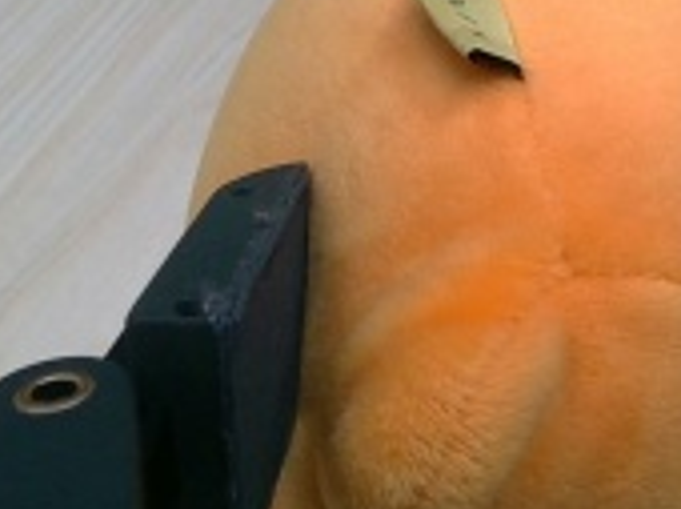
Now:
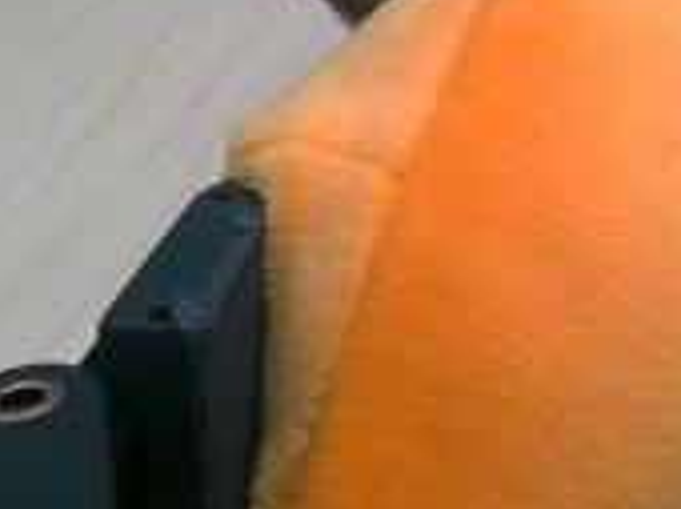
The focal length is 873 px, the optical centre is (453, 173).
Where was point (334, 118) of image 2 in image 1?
moved
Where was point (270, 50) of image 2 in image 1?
out of view
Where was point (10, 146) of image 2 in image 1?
out of view
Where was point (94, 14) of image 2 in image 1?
out of view
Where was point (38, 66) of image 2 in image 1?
out of view
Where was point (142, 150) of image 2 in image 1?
out of view
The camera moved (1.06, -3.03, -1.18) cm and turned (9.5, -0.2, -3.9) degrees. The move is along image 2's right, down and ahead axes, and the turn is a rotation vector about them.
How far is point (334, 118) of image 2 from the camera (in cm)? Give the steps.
Match in image 1: it moved, so can't triangulate
Estimated depth ≈ 8.6 cm
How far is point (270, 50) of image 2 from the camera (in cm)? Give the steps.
Match in image 1: out of view, so can't triangulate
Estimated depth ≈ 39.7 cm
